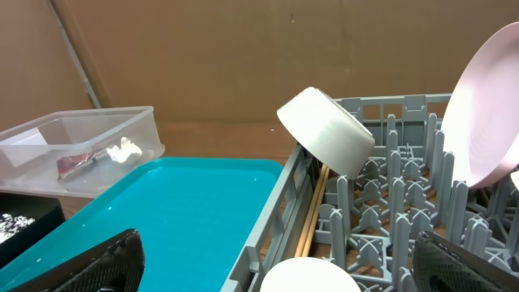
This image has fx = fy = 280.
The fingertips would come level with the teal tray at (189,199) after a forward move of 11.8 in.
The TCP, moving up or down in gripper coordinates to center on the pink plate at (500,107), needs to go 0.9 in down.
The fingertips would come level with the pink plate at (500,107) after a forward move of 8.8 in.
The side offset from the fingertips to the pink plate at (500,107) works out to 9.5 in right.
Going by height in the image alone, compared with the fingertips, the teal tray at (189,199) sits higher.
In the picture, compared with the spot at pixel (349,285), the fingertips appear higher.
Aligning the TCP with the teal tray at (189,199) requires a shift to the left.
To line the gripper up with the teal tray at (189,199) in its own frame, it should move 5.6 in left and 7.9 in down.
